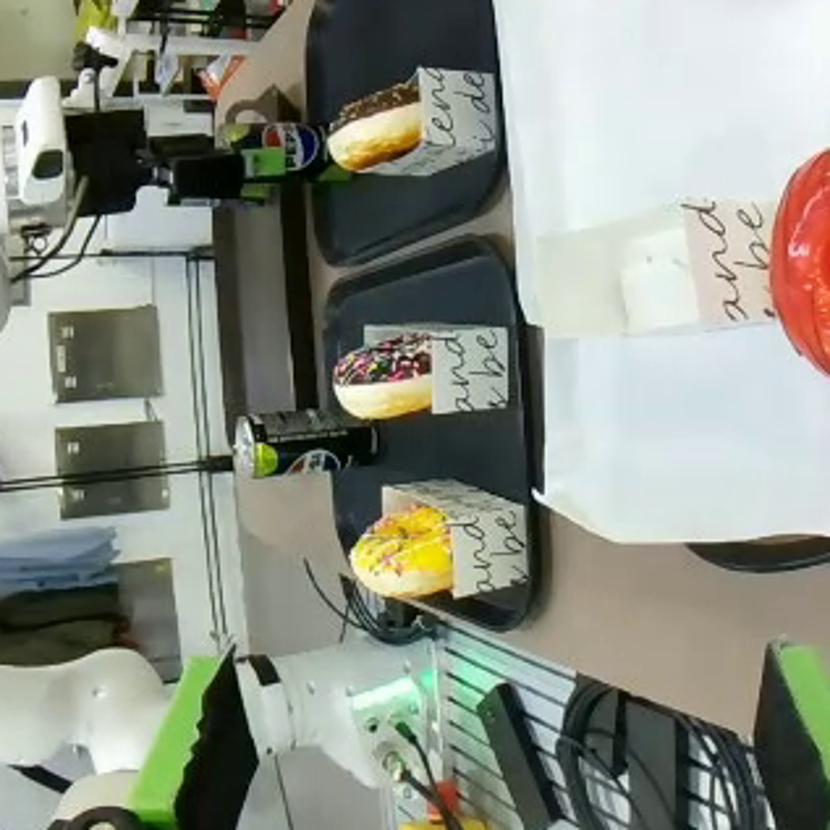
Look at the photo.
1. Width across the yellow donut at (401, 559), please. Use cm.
~5.1 cm
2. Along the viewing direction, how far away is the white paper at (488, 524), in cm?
~57.2 cm
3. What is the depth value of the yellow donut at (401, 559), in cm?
~58.9 cm
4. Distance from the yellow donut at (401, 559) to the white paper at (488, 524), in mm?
~60 mm
